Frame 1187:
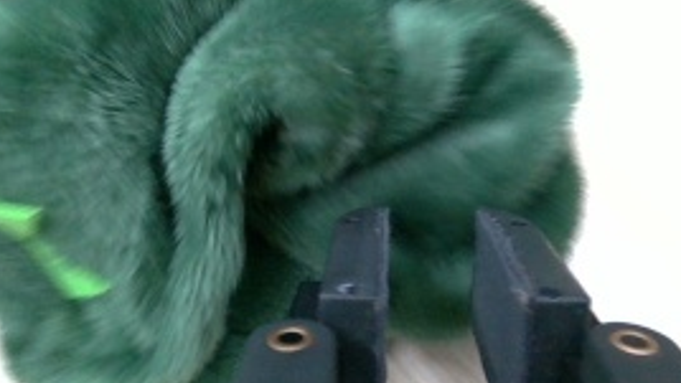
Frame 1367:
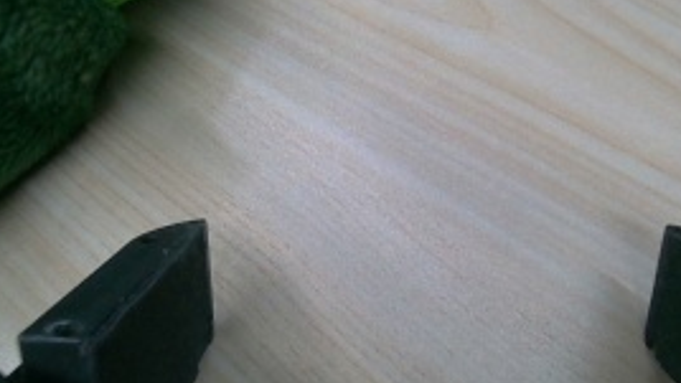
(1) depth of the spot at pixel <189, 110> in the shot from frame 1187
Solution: About 4.4 in
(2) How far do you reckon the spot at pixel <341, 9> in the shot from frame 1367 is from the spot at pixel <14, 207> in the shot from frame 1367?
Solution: About 3.5 in
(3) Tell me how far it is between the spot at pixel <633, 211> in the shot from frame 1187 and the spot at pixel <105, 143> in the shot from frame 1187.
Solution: About 5.6 in
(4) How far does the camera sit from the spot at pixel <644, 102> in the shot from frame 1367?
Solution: About 4.8 in
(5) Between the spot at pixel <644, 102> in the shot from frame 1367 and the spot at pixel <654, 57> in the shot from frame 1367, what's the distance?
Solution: About 0.6 in
